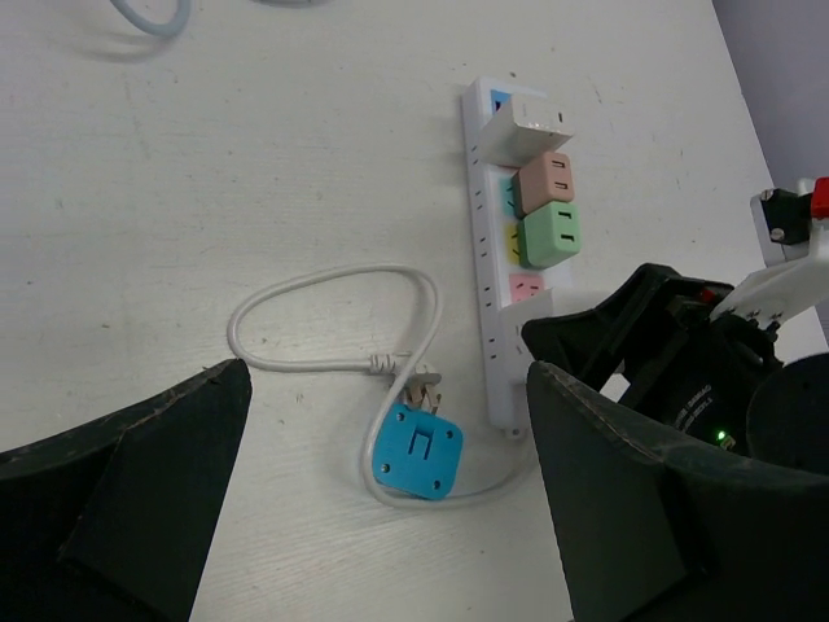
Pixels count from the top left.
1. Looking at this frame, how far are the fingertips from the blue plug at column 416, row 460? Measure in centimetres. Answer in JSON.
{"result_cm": 21.7}
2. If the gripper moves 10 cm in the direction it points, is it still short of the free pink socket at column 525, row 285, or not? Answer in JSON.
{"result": true}
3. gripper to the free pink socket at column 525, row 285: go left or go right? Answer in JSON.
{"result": "right"}
